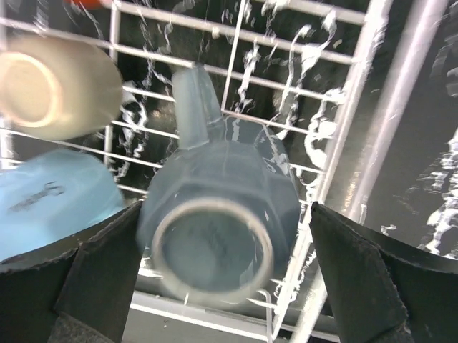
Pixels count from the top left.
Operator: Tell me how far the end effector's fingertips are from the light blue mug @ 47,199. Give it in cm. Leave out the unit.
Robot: 10
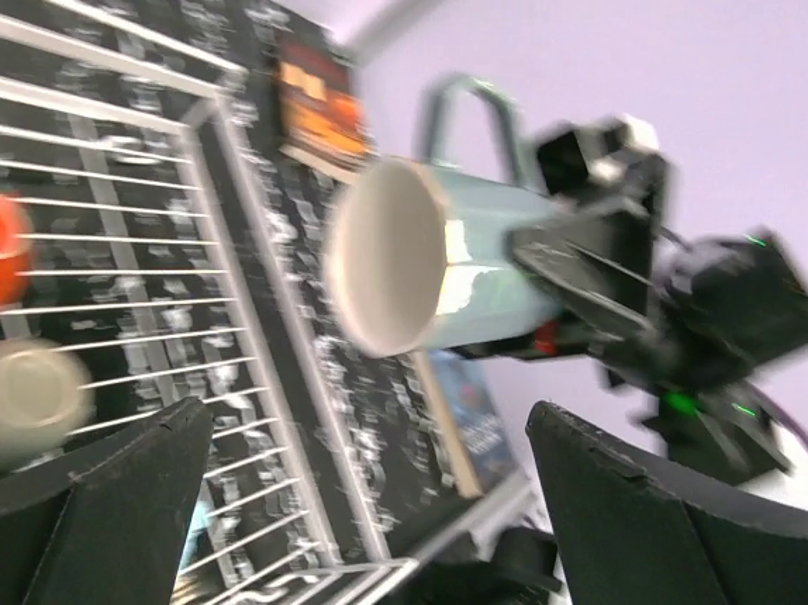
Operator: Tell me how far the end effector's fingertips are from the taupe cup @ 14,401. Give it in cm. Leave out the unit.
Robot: 21
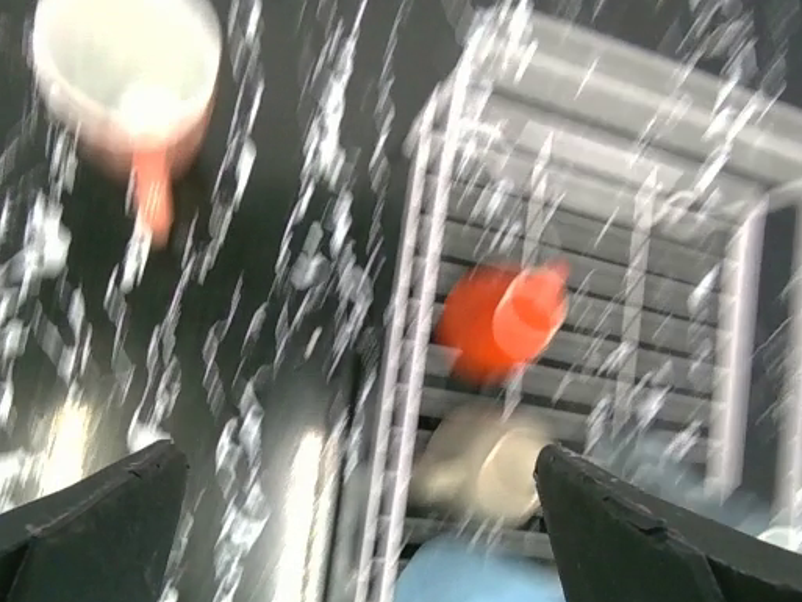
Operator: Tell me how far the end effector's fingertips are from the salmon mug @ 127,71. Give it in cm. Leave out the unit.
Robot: 28
